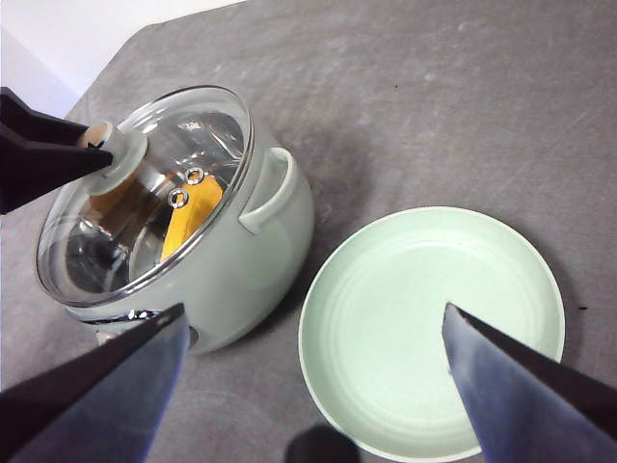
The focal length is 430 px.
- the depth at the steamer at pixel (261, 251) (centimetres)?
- The camera is 36.0 centimetres from the steamer at pixel (261, 251).
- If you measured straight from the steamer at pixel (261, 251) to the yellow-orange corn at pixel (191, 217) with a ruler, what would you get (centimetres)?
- Estimated: 10.1 centimetres.
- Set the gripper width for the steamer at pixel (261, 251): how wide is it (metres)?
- Around 0.212 metres across.
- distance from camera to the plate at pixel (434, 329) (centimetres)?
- Looks like 34.1 centimetres.
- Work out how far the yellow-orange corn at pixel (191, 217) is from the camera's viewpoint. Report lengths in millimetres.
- Its depth is about 421 millimetres.
